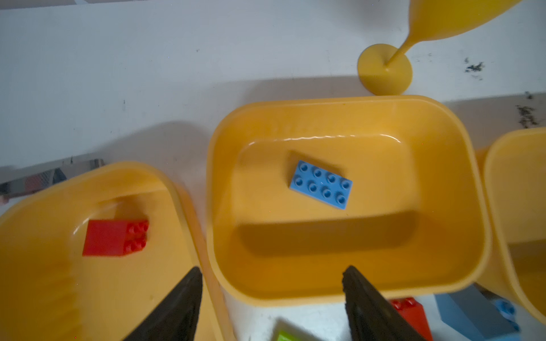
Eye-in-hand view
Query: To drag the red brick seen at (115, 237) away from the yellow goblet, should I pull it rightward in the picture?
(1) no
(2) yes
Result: 1
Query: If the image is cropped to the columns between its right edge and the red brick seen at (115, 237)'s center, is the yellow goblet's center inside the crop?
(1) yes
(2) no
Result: 1
